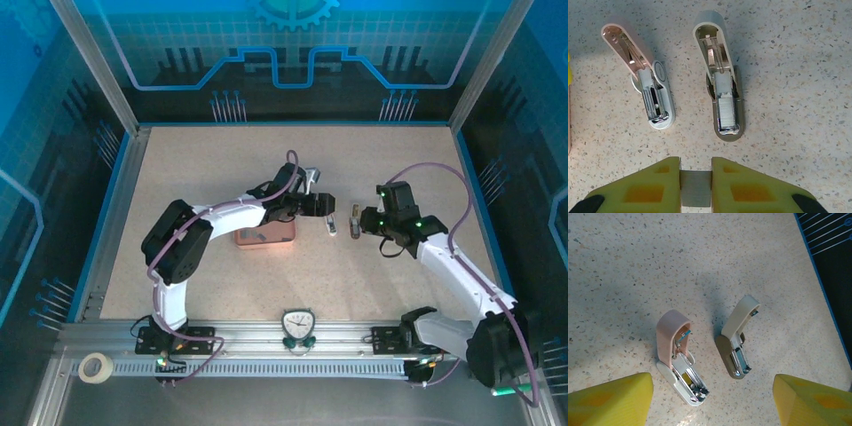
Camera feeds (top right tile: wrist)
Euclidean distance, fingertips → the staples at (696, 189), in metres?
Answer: 0.007
